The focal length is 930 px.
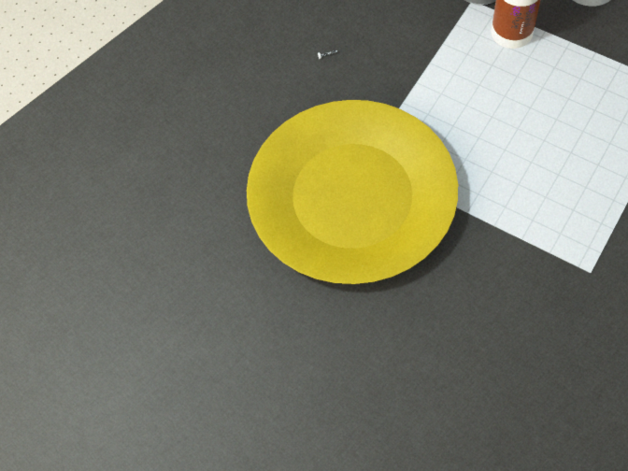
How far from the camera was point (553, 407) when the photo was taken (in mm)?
894

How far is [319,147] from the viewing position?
103.9cm

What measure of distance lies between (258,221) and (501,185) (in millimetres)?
268

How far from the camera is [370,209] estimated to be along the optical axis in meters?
1.001

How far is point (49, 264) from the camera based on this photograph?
100.3 cm

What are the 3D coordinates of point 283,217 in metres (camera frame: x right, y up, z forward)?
(-0.033, 0.020, 0.998)

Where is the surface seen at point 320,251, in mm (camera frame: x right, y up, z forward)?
(6, -17, 977)

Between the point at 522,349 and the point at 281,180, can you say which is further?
the point at 281,180

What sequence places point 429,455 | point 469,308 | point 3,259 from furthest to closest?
point 3,259 → point 469,308 → point 429,455

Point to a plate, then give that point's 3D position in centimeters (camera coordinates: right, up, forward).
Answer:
[352,192], at (4.2, 4.7, 101.3)

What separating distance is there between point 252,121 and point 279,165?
0.077 meters

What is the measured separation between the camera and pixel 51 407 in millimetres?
930

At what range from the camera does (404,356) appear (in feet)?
3.046

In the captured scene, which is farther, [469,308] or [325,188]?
[325,188]

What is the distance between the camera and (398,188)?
1.011 m

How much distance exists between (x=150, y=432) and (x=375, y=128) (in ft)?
1.335

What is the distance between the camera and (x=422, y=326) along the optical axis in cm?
94.2

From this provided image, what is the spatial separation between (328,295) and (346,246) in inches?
2.28
